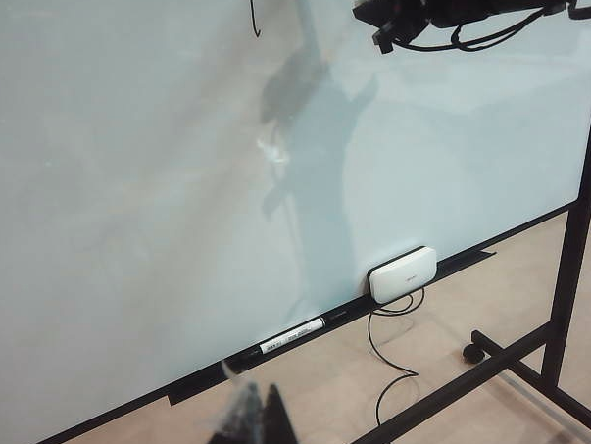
Of pixel (1, 301) and pixel (561, 421), the lower depth value goes to pixel (1, 301).
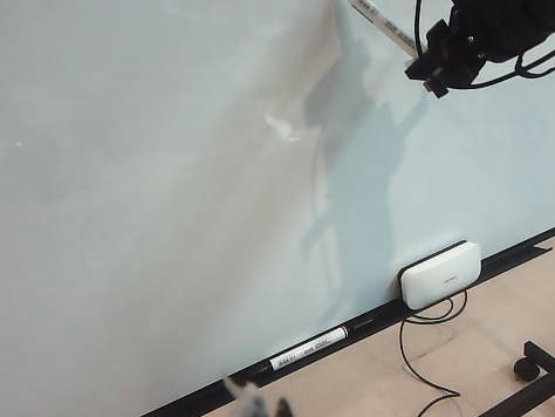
Of pixel (307, 273) and pixel (368, 348), the lower depth value goes to pixel (307, 273).
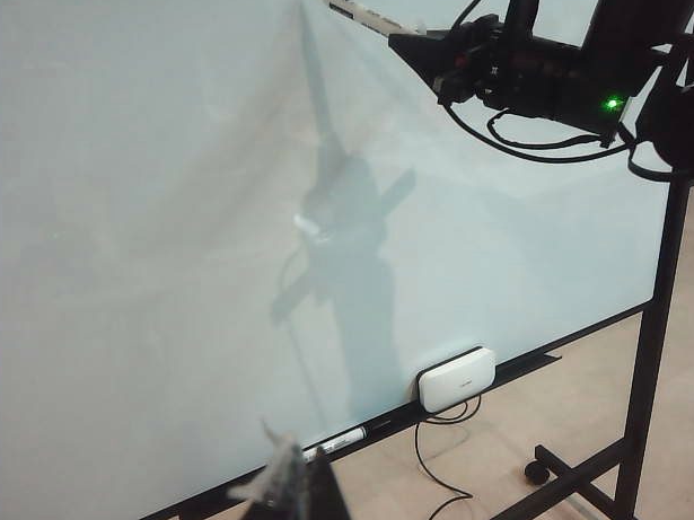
Of the marker pen near (351, 10) and the white eraser near (457, 378), the lower depth value goes to the marker pen.
